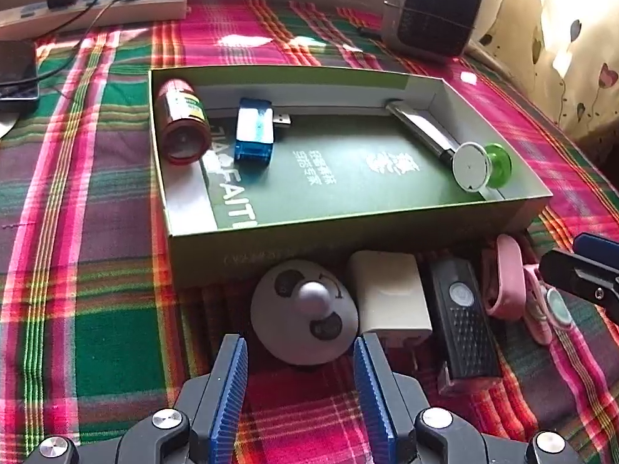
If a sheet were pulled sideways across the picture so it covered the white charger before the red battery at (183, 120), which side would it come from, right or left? right
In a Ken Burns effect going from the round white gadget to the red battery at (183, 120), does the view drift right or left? left
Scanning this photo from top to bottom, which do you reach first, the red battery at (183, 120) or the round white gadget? the red battery
